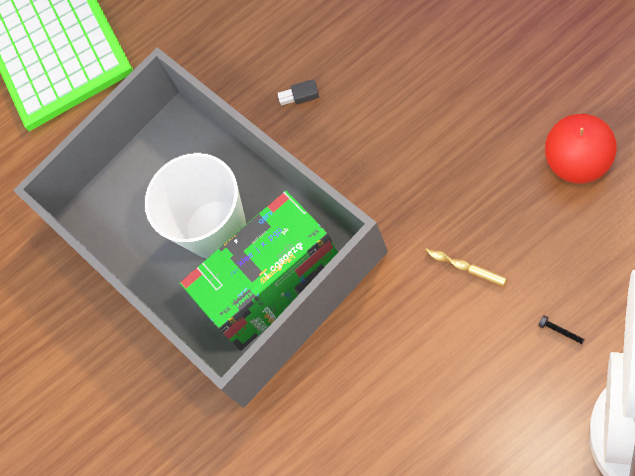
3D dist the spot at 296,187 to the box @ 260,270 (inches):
5.3
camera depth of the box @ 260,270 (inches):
36.8
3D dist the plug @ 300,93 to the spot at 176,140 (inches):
5.4
